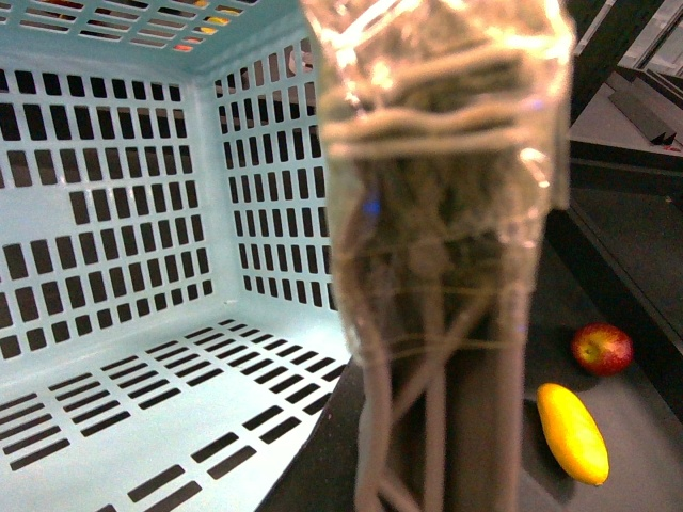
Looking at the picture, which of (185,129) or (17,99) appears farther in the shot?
(185,129)

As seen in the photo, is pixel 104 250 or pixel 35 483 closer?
pixel 35 483

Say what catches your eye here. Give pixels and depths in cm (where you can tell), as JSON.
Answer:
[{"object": "mango", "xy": [573, 432], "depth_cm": 49.7}, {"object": "handle", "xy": [434, 405]}, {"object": "red apple", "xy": [600, 348], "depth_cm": 64.6}]

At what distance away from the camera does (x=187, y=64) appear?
0.999ft

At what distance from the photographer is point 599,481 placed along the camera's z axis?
0.47m

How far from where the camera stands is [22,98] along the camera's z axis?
10.07 inches

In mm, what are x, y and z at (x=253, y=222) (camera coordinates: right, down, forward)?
(-78, -35, 377)

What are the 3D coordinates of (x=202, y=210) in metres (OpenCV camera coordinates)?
(-0.112, -0.041, 0.343)

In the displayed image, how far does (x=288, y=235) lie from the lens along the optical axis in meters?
0.33

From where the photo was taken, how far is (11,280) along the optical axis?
0.862 feet

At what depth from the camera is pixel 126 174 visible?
306 millimetres

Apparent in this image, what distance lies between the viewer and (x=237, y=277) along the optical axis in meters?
0.37

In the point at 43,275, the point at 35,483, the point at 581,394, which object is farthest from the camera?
the point at 581,394

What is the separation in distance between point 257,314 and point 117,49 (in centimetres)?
21.3

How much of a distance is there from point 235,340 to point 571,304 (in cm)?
66.7

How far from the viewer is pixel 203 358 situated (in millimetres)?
306

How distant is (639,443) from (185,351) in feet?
2.08

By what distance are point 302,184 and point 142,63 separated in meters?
0.14
